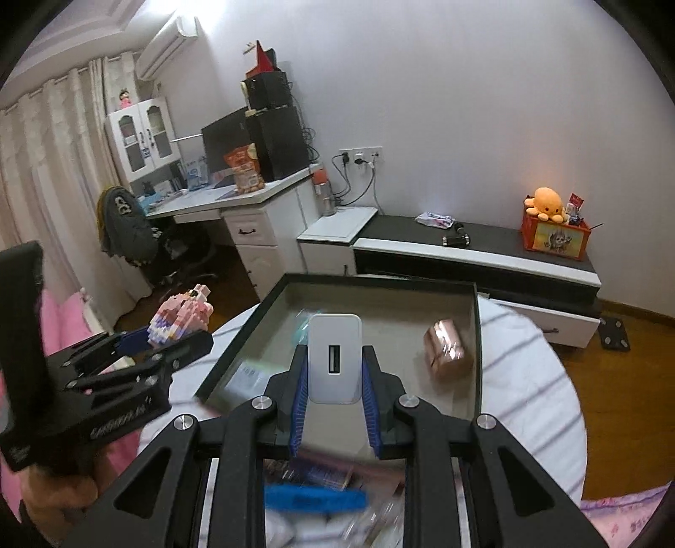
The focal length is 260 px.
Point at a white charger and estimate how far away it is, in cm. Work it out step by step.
Pixel: (333, 335)
Edge pixels: (334, 314), (334, 403)
Size in pixels = 403 - 314 = 89 px
Physical size: about 3.8 cm
Depth = focal length * physical size / size in pixels = 260 * 3.8 / 89 = 11.1 cm
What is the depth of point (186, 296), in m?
0.17
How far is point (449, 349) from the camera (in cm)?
24.0
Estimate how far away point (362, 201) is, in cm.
141.6
